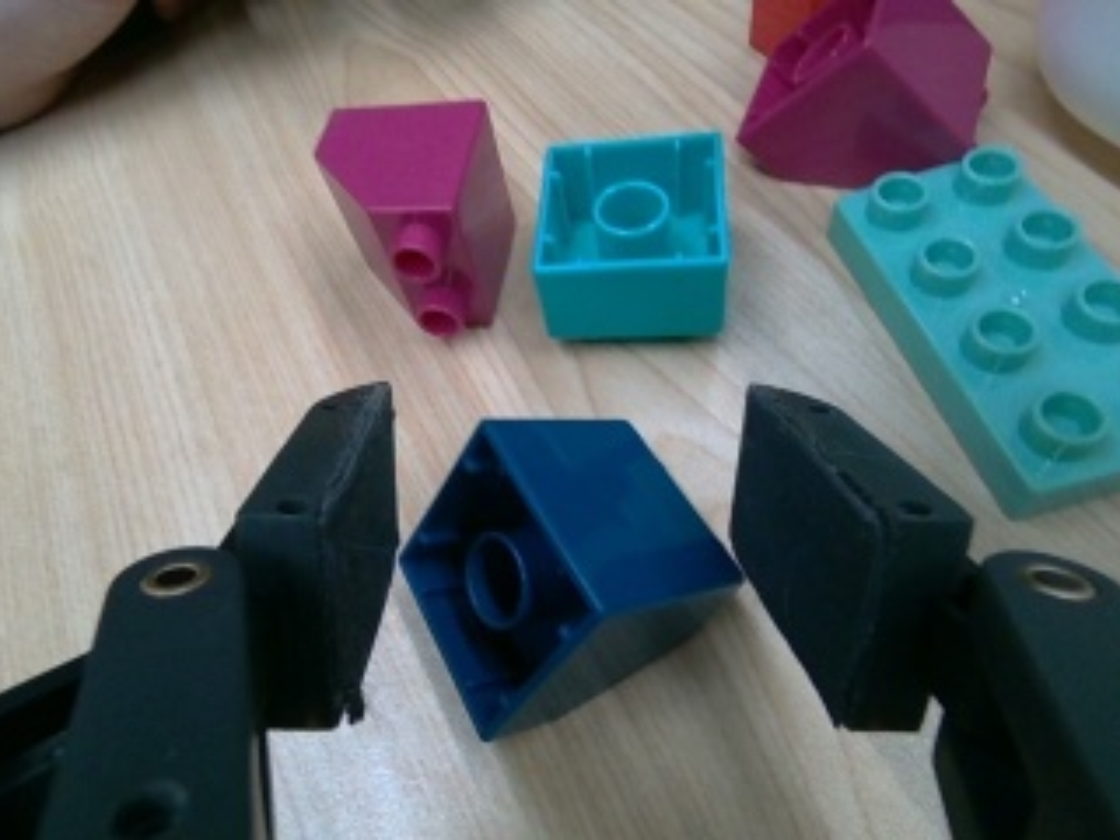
If the picture loses rows of pixels from its top, does the dark blue block at pixel x=561, y=568 outlast the teal block at pixel x=631, y=236?

Yes.

Sweeping across the image from its left edge, which of the magenta block at pixel x=425, y=187 or the teal block at pixel x=631, y=236 would the gripper draw level with first?

The magenta block.

